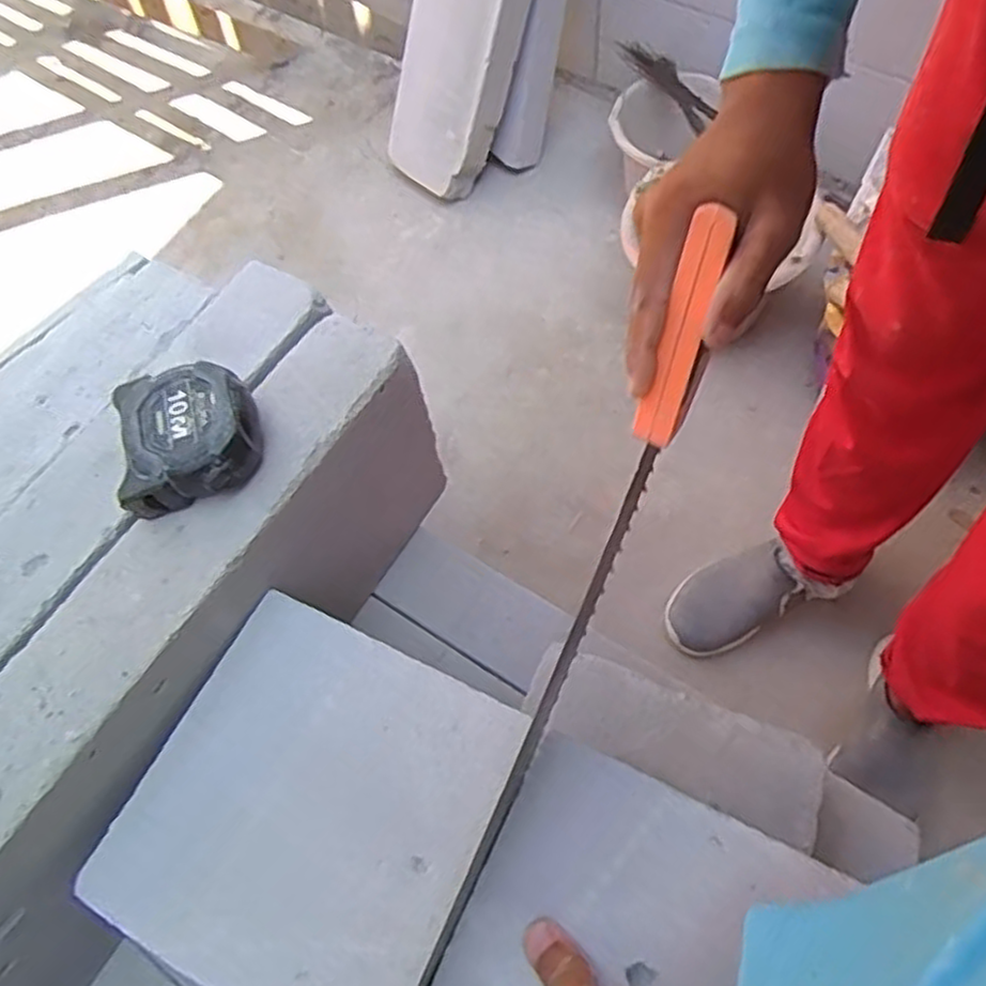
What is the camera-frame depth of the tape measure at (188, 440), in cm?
46.2
